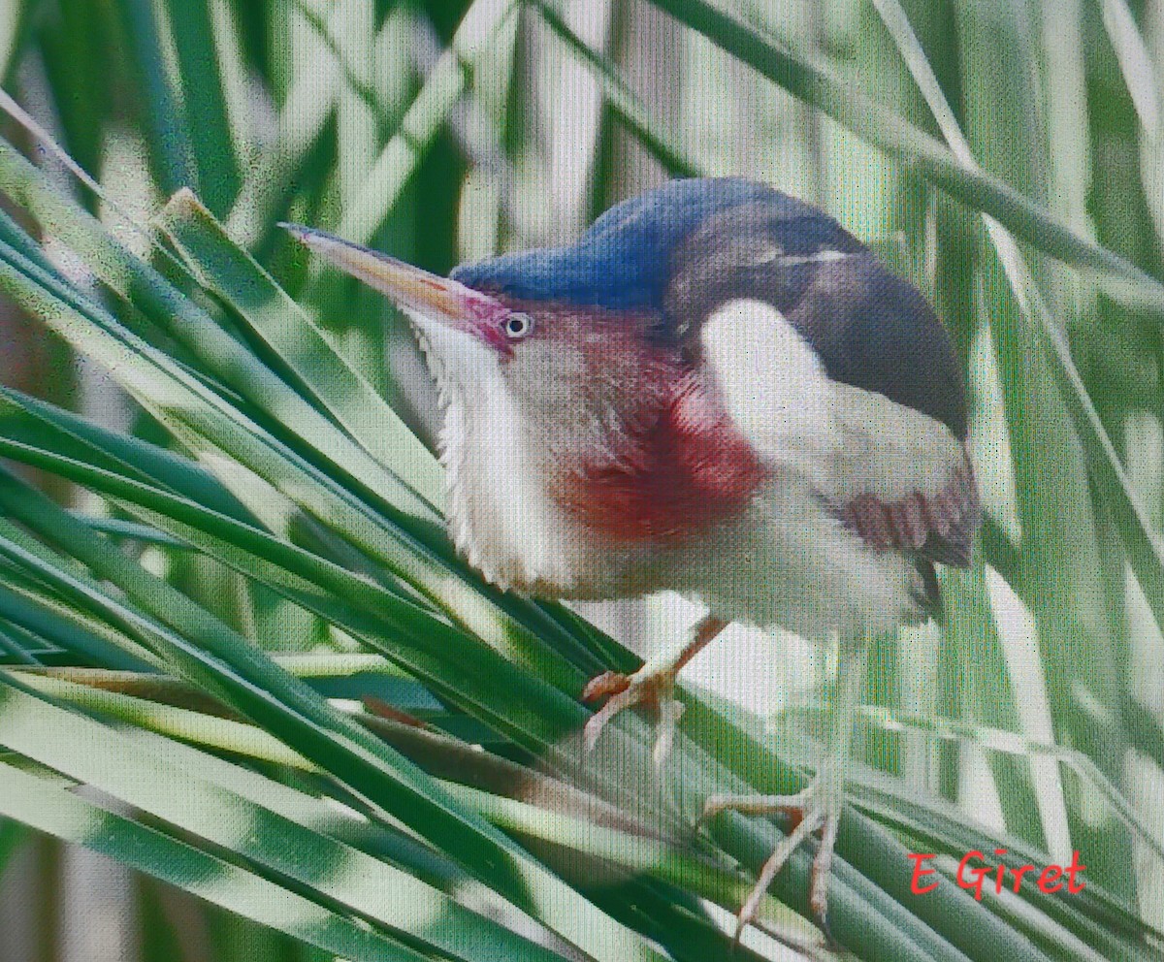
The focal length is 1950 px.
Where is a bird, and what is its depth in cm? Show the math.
Pixel: (704, 438)
Edges: (291, 229), (902, 625)
Apparent size = √((902 - 291)² + (625 - 229)²) = 728 px
Physical size ≈ 16.5 cm
Distance = focal length · physical size / apparent size = 1950 · 16.5 / 728 = 44.2 cm
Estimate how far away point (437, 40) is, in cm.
45.1
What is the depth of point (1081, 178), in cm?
46.6
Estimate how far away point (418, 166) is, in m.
0.451
